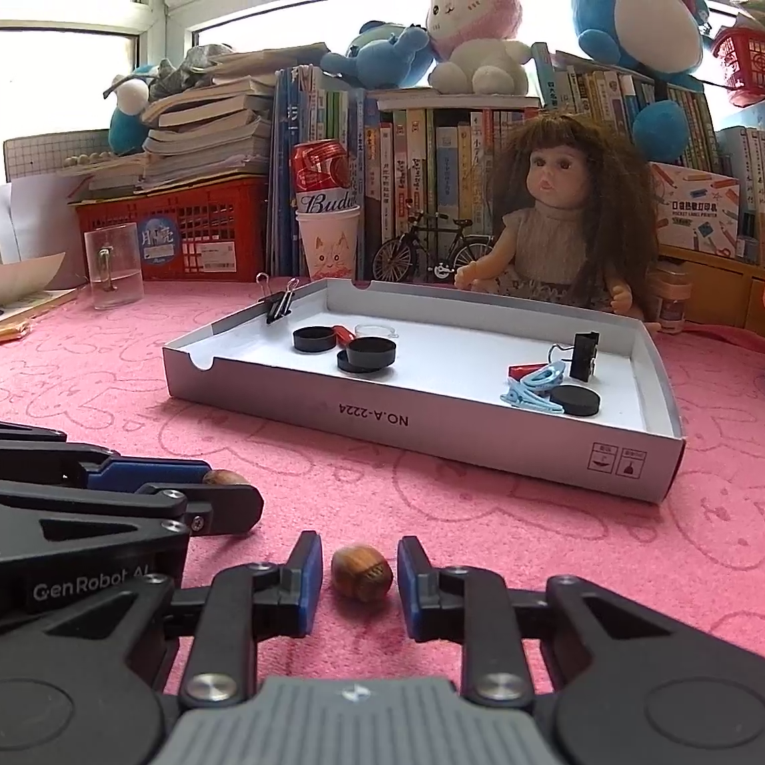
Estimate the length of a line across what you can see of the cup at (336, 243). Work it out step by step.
True size ≈ 6.3 cm
Endpoints: (304, 247), (356, 242)
Apparent size = √((356 − 304)² + (247 − 242)²) = 52 px
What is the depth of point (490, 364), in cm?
35.6
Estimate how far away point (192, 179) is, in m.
0.605
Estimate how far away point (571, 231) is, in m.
0.435
